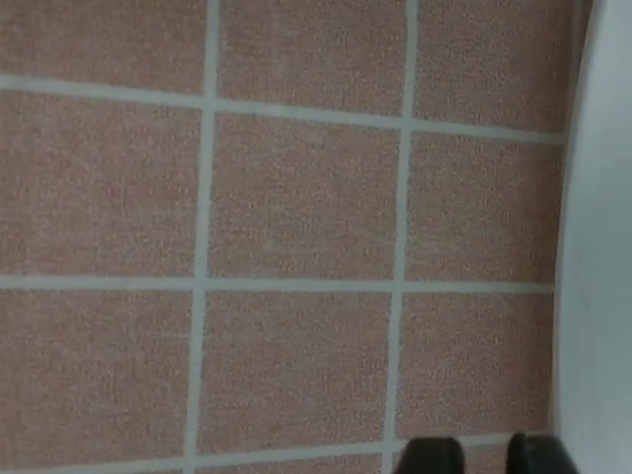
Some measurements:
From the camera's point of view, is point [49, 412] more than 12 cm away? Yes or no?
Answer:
Yes
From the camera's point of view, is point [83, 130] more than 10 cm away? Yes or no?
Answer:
Yes
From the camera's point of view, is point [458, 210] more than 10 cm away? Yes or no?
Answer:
Yes
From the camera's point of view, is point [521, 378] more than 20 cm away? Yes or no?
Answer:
Yes
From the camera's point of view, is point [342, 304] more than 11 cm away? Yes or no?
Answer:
Yes
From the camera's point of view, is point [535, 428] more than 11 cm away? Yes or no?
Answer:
Yes
